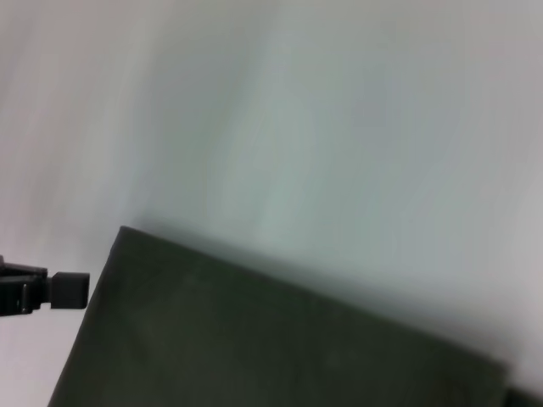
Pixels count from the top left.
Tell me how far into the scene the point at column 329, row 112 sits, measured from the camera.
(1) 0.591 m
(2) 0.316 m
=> 2
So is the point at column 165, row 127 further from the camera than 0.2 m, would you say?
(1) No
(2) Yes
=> 2
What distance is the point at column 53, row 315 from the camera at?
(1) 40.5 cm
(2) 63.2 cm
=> 1
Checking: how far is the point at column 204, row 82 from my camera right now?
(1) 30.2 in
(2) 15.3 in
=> 2
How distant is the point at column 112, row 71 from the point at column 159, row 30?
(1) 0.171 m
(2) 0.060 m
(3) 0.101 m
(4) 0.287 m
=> 2
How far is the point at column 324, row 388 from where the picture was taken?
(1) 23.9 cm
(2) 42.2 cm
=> 1
